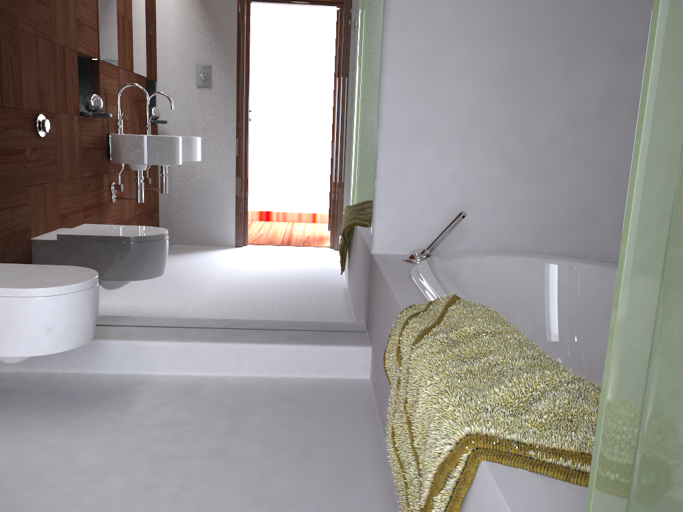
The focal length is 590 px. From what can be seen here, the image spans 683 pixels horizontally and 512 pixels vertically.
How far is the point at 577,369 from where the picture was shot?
2.11 metres

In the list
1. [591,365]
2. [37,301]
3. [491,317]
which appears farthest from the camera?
[591,365]

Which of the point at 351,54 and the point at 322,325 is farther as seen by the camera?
the point at 322,325

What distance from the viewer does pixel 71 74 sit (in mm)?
2140

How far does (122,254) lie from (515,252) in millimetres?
1545

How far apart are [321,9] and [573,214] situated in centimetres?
125

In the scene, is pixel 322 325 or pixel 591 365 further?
pixel 322 325

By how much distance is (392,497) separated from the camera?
4.93 feet

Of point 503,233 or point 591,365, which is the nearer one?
point 591,365

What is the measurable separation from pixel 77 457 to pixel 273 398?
25.5 inches

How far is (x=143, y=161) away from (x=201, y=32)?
52cm

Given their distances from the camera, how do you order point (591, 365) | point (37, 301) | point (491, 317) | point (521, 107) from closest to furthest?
point (491, 317)
point (37, 301)
point (591, 365)
point (521, 107)

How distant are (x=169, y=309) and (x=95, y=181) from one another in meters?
0.56

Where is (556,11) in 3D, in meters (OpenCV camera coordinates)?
(0.80, -0.91, 2.20)

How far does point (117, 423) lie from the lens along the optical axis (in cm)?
182

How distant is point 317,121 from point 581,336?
4.08 feet

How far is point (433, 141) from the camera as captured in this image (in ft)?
7.45

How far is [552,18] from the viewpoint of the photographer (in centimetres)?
221

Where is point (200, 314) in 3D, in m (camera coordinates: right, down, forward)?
(-0.56, 0.23, 2.34)

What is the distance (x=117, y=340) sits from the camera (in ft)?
7.16

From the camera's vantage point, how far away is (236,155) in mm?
2224

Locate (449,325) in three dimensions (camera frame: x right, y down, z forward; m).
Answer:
(0.24, 0.15, 1.30)

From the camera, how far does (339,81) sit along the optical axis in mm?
2192
